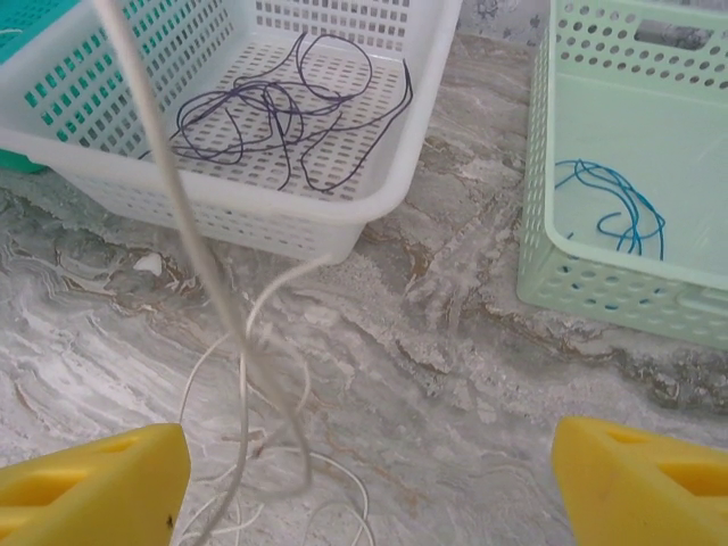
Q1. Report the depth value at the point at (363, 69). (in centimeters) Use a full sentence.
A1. The point at (363, 69) sits 46.5 centimeters from the camera.

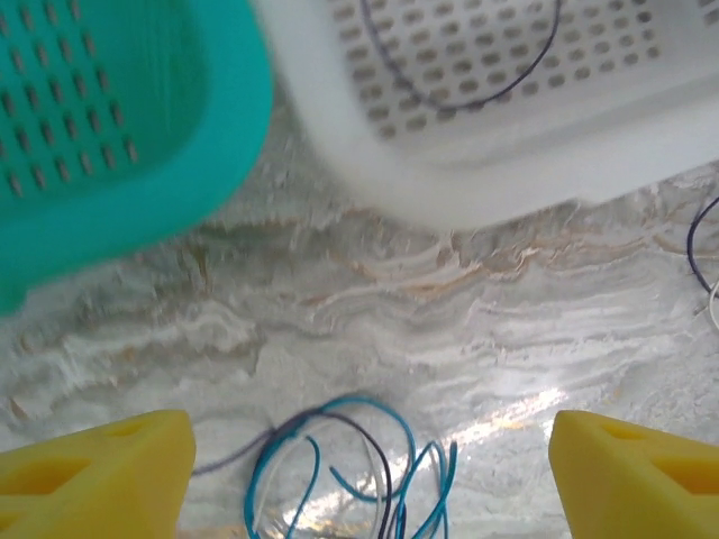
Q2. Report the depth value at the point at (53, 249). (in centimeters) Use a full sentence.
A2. The point at (53, 249) sits 8.4 centimeters from the camera.

